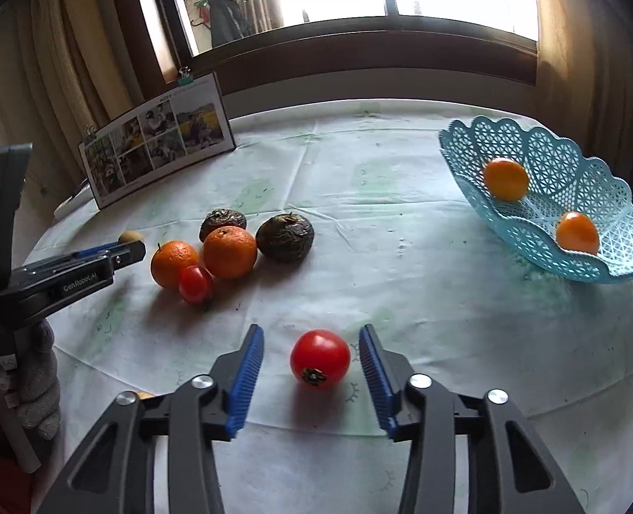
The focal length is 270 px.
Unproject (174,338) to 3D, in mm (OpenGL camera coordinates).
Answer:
(-97, -55, -157)

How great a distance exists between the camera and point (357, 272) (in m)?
0.171

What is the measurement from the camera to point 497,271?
0.487 feet

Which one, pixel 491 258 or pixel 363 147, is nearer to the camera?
pixel 491 258

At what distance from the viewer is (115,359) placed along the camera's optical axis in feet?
0.483

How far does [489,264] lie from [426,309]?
61mm

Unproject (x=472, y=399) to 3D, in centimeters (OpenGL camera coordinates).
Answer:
(5.2, -4.6, -6.7)

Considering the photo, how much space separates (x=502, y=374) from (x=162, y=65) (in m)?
1.031

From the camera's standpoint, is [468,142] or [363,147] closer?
[468,142]

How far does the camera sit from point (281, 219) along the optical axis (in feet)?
0.607

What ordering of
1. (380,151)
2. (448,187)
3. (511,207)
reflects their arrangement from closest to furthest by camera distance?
(511,207), (448,187), (380,151)

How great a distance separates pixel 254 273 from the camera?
7.32 inches

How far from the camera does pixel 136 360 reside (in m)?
0.146

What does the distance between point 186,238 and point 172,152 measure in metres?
0.235

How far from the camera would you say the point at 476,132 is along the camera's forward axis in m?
0.206

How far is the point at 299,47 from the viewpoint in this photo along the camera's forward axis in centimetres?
56.4

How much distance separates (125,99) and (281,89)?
1.771 ft

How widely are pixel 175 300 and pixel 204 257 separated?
0.144 ft

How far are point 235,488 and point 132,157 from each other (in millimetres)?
480

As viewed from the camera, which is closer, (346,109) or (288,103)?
(346,109)

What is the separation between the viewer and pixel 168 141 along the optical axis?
36.0cm

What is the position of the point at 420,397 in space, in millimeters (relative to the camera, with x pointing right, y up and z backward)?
(32, -41, -67)

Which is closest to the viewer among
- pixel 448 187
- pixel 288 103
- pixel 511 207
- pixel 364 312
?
pixel 364 312
